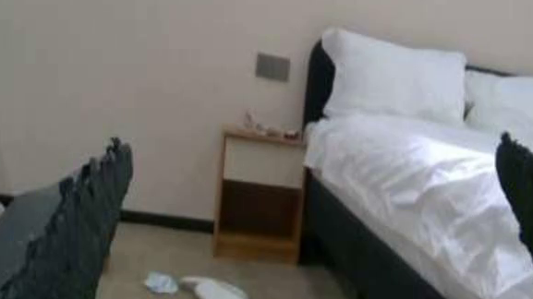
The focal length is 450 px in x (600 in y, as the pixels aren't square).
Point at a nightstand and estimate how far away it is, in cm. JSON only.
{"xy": [260, 202], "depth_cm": 211.3}
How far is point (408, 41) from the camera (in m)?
2.387
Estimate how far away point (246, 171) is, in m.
2.017
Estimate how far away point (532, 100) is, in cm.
233.0
